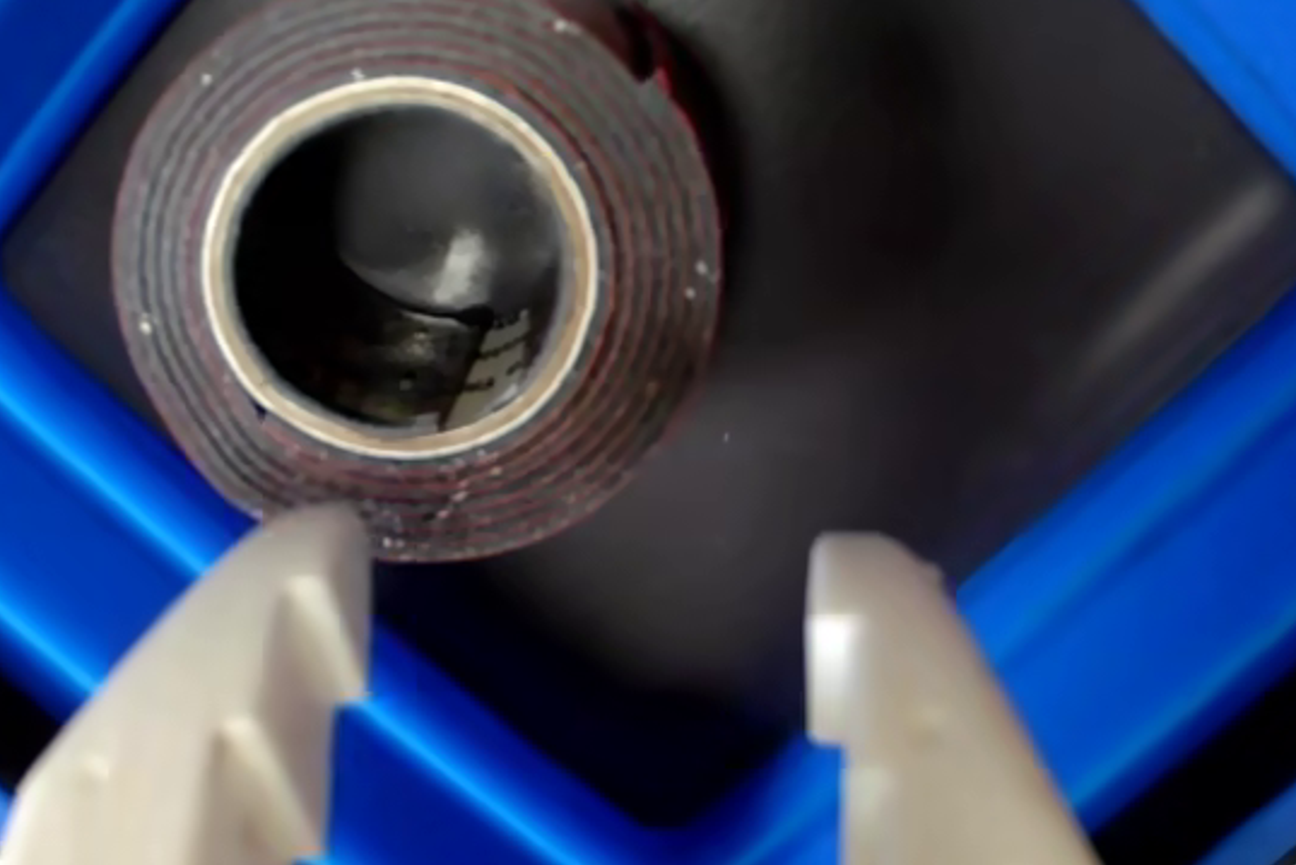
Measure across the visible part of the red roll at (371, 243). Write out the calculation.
Actual size ≈ 11.5 cm
Endpoints: (131, 154), (702, 365)
Size in the image = √((702 - 131)² + (365 - 154)²) = 609 px
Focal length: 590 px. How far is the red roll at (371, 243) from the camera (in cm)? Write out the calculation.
Distance = focal length · actual size / size in the image = 590 · 11.5 / 609 = 11.1 cm
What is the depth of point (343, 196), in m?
0.139
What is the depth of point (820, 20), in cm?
13.3
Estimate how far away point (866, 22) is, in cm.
13.2
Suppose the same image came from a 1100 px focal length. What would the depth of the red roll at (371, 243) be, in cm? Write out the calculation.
Distance = focal length · actual size / size in the image = 1100 · 11.5 / 609 = 20.8 cm
